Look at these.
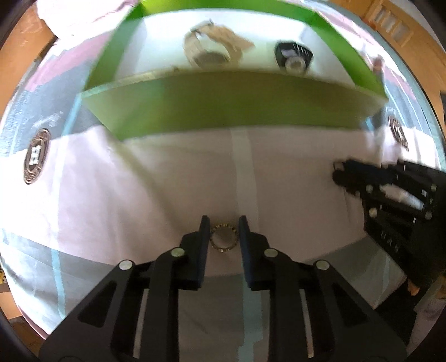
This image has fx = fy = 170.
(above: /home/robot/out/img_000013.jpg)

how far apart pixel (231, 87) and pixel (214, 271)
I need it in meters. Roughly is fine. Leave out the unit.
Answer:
0.13
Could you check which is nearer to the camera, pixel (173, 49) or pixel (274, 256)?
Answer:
pixel (274, 256)
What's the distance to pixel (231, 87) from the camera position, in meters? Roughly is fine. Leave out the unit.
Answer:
0.10
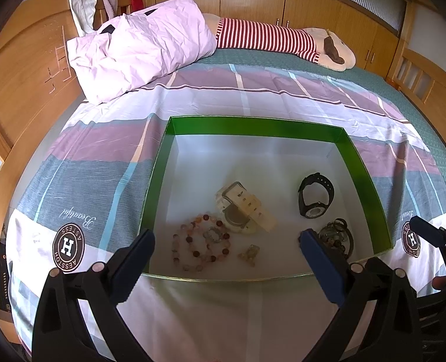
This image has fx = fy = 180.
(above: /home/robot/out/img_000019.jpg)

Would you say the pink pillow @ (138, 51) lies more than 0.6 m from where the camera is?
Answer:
nope
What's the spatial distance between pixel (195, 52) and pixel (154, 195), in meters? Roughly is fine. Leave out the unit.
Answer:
0.57
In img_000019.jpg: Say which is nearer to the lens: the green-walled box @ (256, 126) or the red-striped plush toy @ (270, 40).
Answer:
green-walled box
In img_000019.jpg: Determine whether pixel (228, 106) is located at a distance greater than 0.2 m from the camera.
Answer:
yep
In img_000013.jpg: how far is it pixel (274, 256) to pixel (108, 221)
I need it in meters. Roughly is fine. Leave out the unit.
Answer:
0.13
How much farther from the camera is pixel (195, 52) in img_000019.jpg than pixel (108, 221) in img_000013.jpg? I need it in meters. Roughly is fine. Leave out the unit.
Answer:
0.39
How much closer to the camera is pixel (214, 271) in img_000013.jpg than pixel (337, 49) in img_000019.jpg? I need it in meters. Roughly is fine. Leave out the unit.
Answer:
0.47
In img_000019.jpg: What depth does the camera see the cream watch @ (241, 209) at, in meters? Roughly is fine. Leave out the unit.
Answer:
0.18
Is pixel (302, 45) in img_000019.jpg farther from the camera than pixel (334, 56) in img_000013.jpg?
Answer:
yep
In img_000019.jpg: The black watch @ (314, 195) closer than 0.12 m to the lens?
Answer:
nope
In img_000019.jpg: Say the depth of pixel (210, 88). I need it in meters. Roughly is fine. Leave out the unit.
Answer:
0.43
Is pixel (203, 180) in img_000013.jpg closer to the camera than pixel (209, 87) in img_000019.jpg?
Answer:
yep
